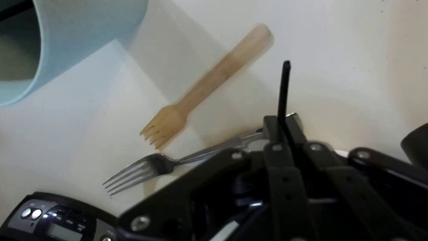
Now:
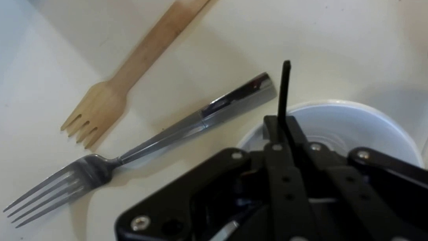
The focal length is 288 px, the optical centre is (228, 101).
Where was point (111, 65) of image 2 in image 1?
[177, 95]
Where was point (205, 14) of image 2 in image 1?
[251, 65]
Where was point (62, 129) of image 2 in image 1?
[141, 134]
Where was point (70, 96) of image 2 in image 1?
[147, 112]
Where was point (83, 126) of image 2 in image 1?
[155, 133]
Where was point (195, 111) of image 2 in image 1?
[237, 134]
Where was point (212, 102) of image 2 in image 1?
[251, 130]
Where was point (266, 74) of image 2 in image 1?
[295, 113]
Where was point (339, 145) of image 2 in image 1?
hidden
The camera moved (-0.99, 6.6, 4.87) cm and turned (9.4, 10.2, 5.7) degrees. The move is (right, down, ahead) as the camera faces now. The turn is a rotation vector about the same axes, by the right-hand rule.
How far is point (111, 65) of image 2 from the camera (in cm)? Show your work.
Match in image 1: (177, 95)
Lens distortion: small
With the camera's turn undone = (177, 95) rotated by (-9.4, -10.2, -5.7) degrees = (123, 152)
Disparity in y = 152 - 65 = 87 px
Pixels from centre = 152 - 101 = 51 px
Depth = (focal length * move down - pixels from centre * move ahead) / disparity = (288 * 6.6 - 51 * 4.87) / 87 = (1900.8 - 248.37) / 87 = 1652.43 / 87 = 19.0 cm
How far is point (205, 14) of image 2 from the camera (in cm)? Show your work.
Match in image 1: (251, 65)
Lens distortion: small
With the camera's turn undone = (251, 65) rotated by (-9.4, -10.2, -5.7) degrees = (198, 113)
Disparity in y = 113 - 14 = 99 px
Pixels from centre = 113 - 101 = 12 px
Depth = (focal length * move down - pixels from centre * move ahead) / disparity = (288 * 6.6 - 12 * 4.87) / 99 = (1900.8 - 58.44) / 99 = 1842.36 / 99 = 18.6 cm
